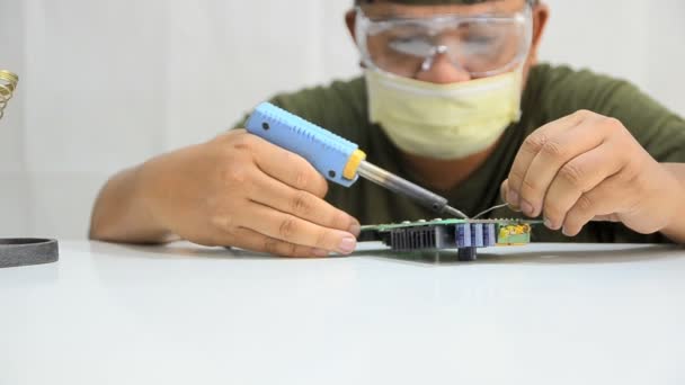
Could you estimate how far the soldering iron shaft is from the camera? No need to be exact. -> That's 74 cm.
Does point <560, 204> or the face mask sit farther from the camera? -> The face mask is the farther one.
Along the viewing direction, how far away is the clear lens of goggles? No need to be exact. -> Somewhere near 89 cm.
